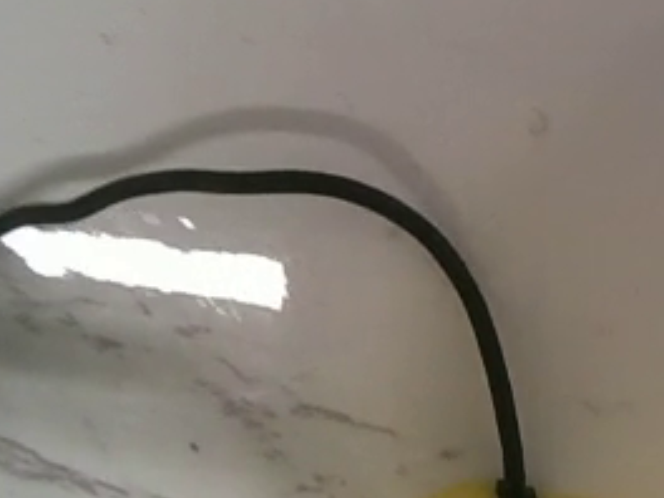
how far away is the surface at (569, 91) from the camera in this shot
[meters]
Roughly 0.077m.
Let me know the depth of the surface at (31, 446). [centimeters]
Close to 10.3cm.
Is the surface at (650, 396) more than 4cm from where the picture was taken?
Yes.
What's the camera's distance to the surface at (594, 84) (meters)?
About 0.076m.
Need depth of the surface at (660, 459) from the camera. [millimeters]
Estimated at 90mm.
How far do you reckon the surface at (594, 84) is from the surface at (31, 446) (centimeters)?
Roughly 6.4cm.
